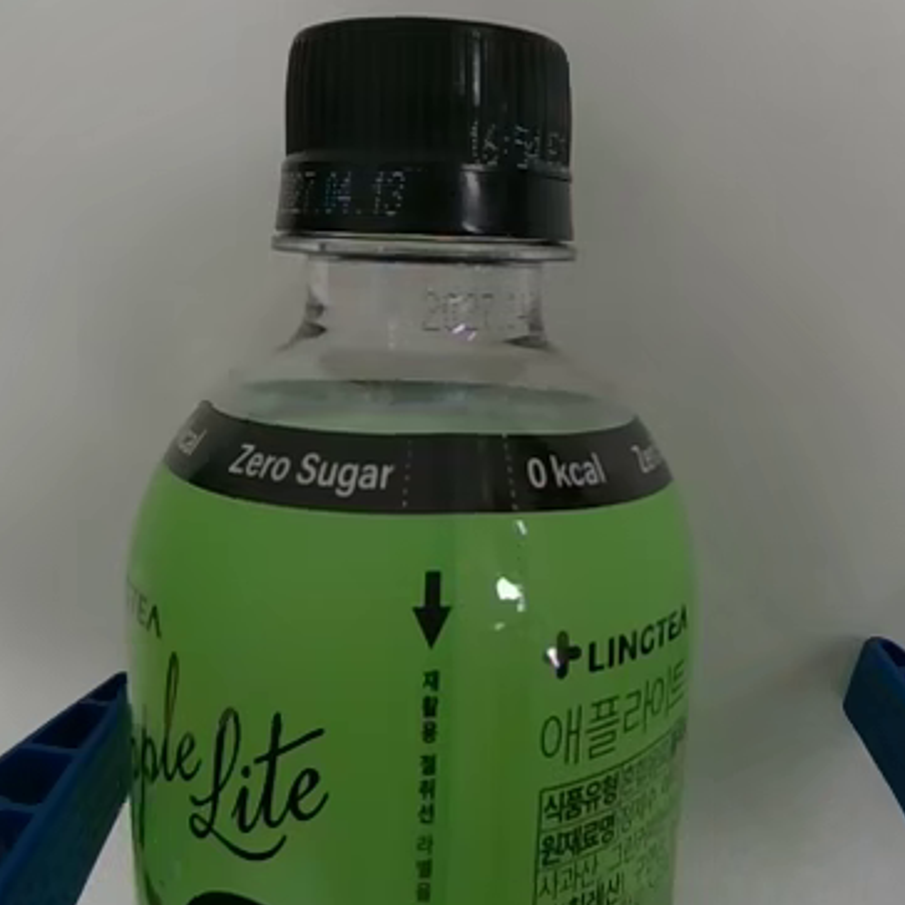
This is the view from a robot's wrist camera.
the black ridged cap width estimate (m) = 0.02
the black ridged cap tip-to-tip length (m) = 0.03
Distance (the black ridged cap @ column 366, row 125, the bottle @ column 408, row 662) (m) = 0.05
